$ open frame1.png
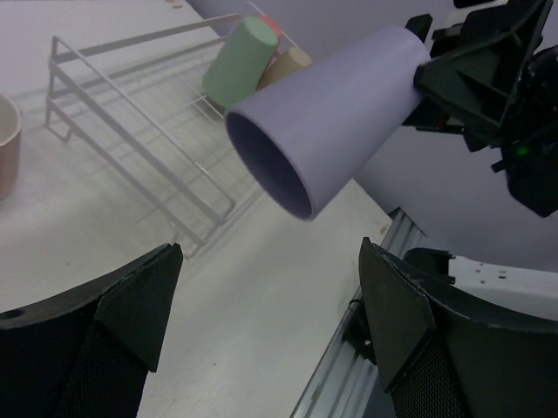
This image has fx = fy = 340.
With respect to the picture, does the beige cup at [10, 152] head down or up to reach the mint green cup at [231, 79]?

Up

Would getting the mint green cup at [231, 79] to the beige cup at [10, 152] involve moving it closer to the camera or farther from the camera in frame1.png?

Closer

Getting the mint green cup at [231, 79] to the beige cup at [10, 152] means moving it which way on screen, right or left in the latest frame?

Left

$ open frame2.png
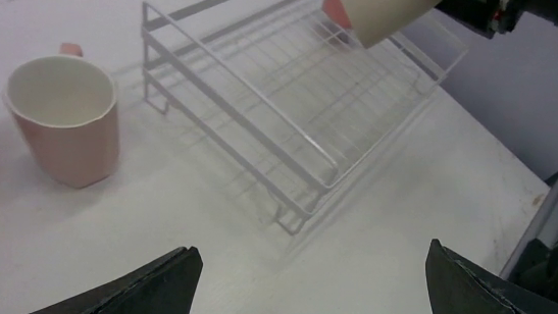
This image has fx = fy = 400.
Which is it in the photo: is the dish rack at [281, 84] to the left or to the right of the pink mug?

Right

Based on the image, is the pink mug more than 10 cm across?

No

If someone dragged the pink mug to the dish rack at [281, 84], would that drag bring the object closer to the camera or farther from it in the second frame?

Farther

